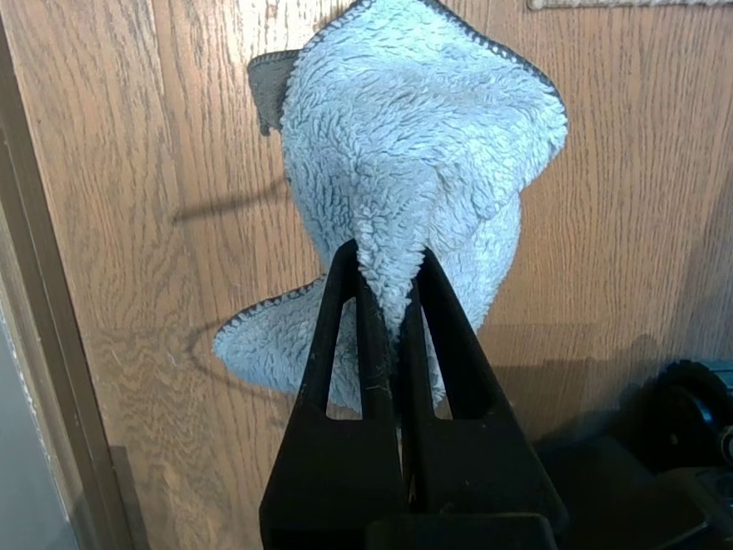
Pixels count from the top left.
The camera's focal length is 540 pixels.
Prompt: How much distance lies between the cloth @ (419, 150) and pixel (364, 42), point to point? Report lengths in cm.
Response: 3.8 cm

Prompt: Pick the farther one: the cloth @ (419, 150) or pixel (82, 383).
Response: Pixel (82, 383)

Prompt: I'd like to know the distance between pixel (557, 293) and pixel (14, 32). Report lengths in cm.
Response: 49.9 cm

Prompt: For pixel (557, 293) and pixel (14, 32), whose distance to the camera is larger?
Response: Pixel (557, 293)

